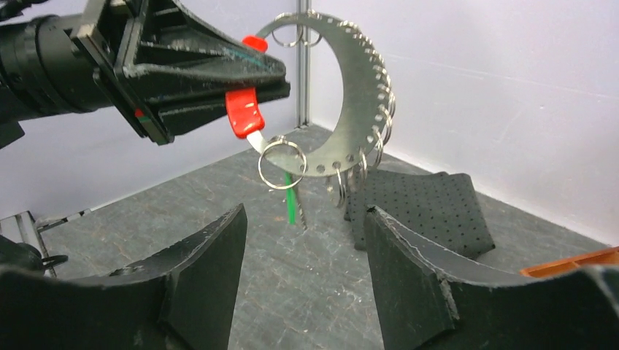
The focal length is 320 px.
Compared with the jaws, is the silver curved metal plate at pixel <353, 138> on the left or the right?
Right.
